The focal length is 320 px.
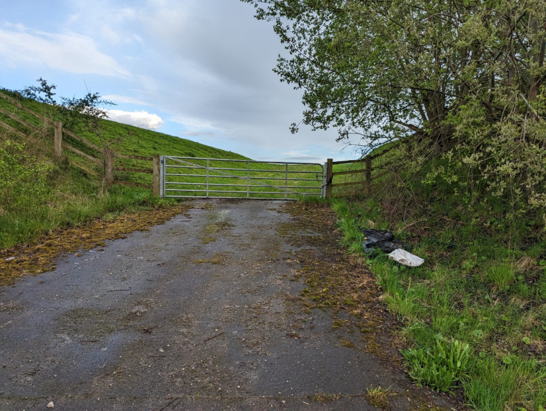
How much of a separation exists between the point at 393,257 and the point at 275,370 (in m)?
3.38

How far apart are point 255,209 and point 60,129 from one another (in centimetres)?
810

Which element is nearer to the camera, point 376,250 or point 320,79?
point 376,250

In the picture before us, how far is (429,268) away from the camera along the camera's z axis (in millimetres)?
5469

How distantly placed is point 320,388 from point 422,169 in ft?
22.6

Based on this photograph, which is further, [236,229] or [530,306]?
[236,229]

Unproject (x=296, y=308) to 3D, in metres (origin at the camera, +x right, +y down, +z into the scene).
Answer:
(0.31, 1.35, 4.13)

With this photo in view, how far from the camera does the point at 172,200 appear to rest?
1188cm

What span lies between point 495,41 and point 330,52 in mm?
5174

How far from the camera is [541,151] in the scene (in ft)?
14.6

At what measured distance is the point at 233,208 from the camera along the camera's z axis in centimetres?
1134

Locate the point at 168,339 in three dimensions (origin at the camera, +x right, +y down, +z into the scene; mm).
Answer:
(-1127, 1447, 3416)

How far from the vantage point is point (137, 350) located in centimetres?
321

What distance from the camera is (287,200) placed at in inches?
538

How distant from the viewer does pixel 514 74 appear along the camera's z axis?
7.04 meters

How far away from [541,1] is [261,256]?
19.5 feet

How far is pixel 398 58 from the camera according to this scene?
228 inches

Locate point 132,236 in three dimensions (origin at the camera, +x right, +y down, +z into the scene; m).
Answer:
(-3.23, 0.71, 7.25)

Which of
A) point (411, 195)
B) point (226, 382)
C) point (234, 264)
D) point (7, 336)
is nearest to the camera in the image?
point (226, 382)

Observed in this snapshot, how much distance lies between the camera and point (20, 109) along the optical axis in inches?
580

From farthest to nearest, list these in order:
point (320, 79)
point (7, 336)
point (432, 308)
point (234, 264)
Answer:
point (320, 79) → point (234, 264) → point (432, 308) → point (7, 336)

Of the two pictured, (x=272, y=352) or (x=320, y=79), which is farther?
(x=320, y=79)

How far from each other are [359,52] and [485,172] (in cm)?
371
